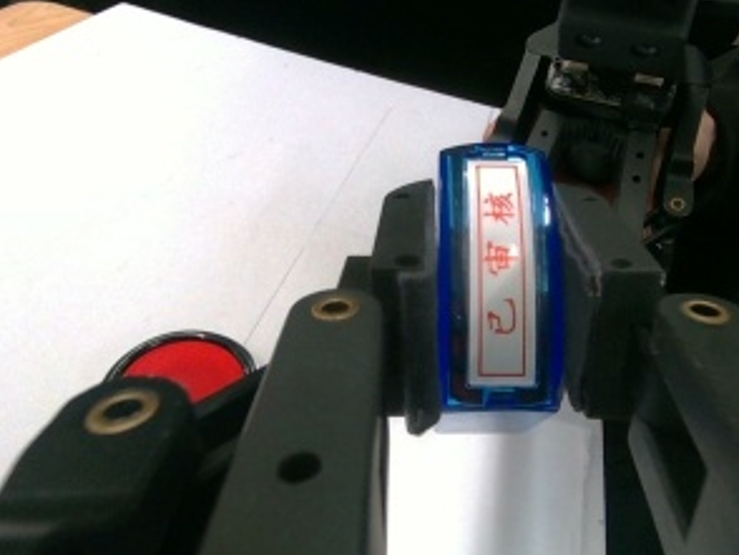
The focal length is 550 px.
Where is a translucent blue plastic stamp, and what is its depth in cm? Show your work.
Position in the image: (498, 229)
Opposite edges: (500, 144), (500, 428)
Size in pixels = 428 - 144 = 284 px
True size: about 5.7 cm
Distance from the camera = focal length * true size / size in pixels = 550 * 5.7 / 284 = 11.0 cm
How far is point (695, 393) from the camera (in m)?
0.07
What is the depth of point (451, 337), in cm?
10.0
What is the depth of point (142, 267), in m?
0.31
